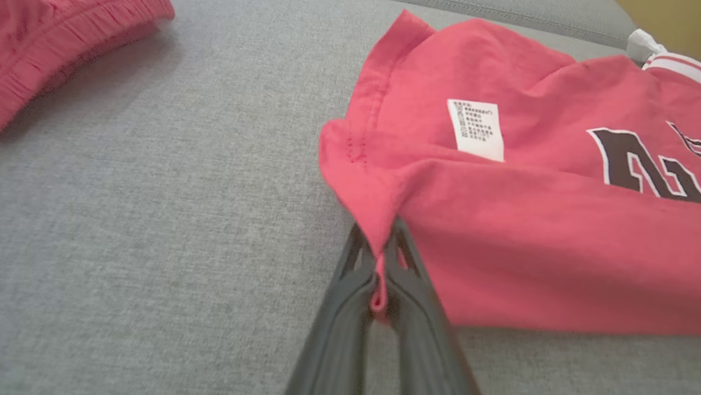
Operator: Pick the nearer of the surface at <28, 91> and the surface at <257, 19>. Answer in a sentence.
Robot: The surface at <28, 91> sits closer.
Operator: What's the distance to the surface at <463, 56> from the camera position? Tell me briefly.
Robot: 7.3 inches from the camera.
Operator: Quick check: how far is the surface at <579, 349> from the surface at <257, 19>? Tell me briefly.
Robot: Somewhere around 11.2 inches.
